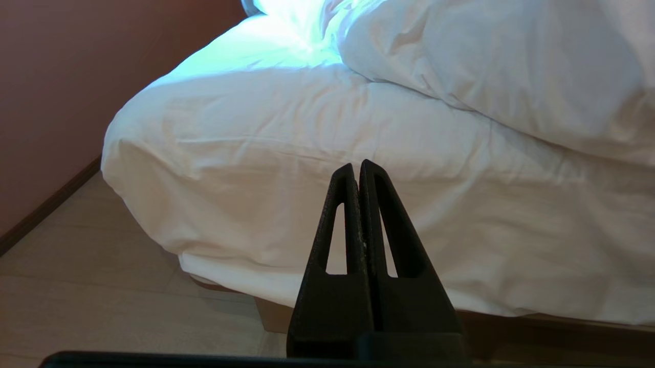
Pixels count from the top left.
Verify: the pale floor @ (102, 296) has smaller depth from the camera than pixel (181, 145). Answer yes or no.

No

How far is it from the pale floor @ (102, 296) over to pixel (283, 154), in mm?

About 808 millimeters

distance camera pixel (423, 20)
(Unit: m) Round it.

About 0.45 meters

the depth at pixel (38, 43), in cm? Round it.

About 110 centimeters

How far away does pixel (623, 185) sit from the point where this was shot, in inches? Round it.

About 14 inches

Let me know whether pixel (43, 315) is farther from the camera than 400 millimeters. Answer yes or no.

Yes

